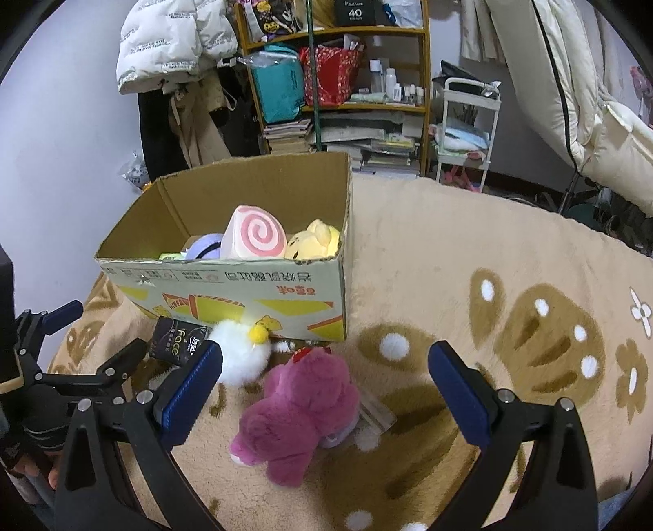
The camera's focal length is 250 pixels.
Need depth of pixel column 367, row 466 from the camera. Measure in mm.
147 mm
which is deeper pixel column 469, row 306 or pixel column 123, row 304
Pixel column 123, row 304
Distance from pixel column 469, row 306 to pixel column 367, row 466 in mm?
178 mm
